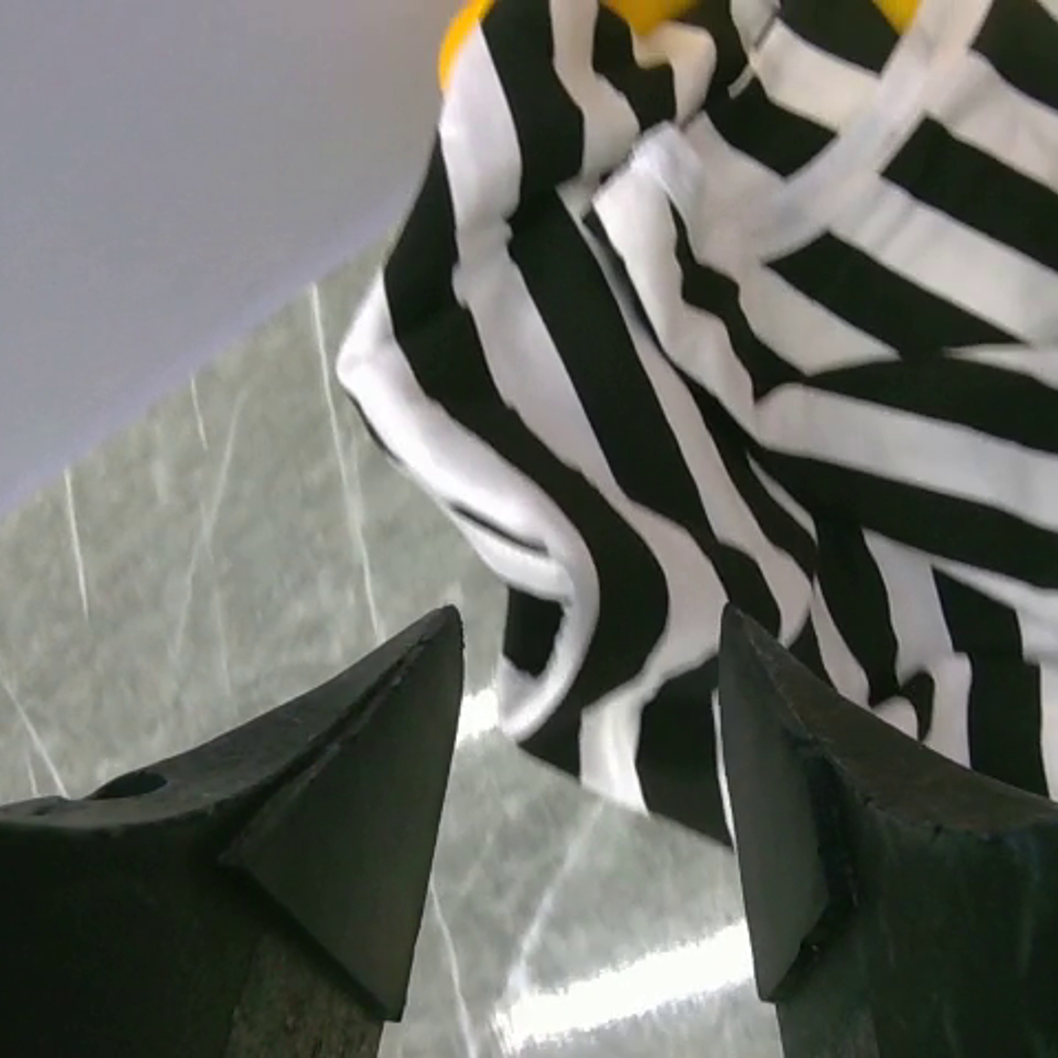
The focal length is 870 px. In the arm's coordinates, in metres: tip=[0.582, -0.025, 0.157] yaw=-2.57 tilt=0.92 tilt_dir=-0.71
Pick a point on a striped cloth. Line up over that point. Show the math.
Striped cloth: at (871, 336)
Where the gripper would land: (639, 615)
Offset right in the picture ≈ 0.036 m
Offset up in the picture ≈ 0.073 m
Picture right, in the arm's axes = (cos(yaw), sin(yaw)) = (cos(-2.57), sin(-2.57)) = (-0.841, -0.541)
Picture up, in the arm's axes = (-sin(yaw), cos(yaw)) = (0.541, -0.841)
Move = offset right × picture right + offset up × picture up = 0.036 × (-0.841, -0.541) + 0.073 × (0.541, -0.841) = (0.009, -0.081) m
New position = tip + move = (0.582, -0.025) + (0.009, -0.081) = (0.591, -0.106) m
Distance to move = √(0.009² + (-0.081)²) = 0.081 m
Lined up already (within 0.02 m)? 0.081 ≥ 0.02, so no
